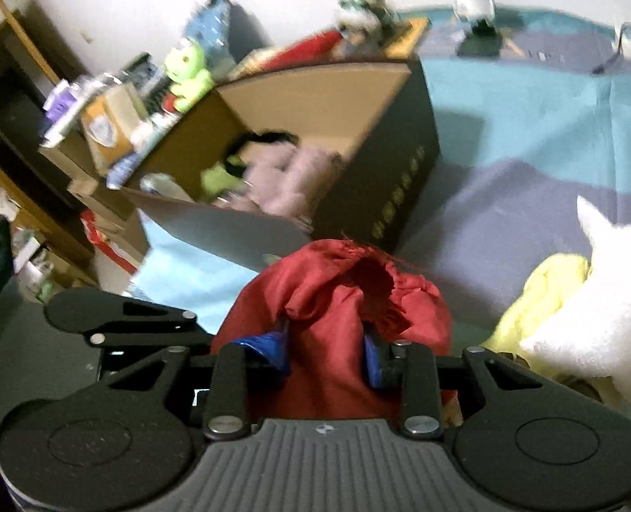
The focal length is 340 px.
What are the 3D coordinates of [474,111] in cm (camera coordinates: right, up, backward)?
(18.1, 16.5, -32.6)

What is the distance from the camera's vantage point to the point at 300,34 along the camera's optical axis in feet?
2.307

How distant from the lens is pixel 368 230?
0.764 feet

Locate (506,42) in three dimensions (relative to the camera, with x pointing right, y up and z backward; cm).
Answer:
(30.3, 34.1, -38.6)

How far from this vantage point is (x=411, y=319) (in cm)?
14.6

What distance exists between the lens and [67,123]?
0.825 meters

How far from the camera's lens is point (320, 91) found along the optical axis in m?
0.346

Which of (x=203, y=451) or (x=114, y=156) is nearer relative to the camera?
(x=203, y=451)

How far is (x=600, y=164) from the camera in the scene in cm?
21.9

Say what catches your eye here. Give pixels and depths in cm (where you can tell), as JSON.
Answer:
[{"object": "box", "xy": [385, 179], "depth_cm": 23.2}, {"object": "white plush", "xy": [613, 295]}, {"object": "red cloth", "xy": [335, 335], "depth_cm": 12.3}, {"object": "yellow cloth", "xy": [546, 299], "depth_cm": 16.2}]

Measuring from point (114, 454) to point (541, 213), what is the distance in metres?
0.296

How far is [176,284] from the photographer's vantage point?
371 mm

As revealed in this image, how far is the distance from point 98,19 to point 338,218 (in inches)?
61.17

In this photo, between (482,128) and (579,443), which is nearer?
(579,443)

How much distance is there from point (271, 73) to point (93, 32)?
1.423m

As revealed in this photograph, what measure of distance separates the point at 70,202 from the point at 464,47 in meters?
3.703

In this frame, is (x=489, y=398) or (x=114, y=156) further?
(x=114, y=156)

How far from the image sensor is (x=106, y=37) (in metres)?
1.025
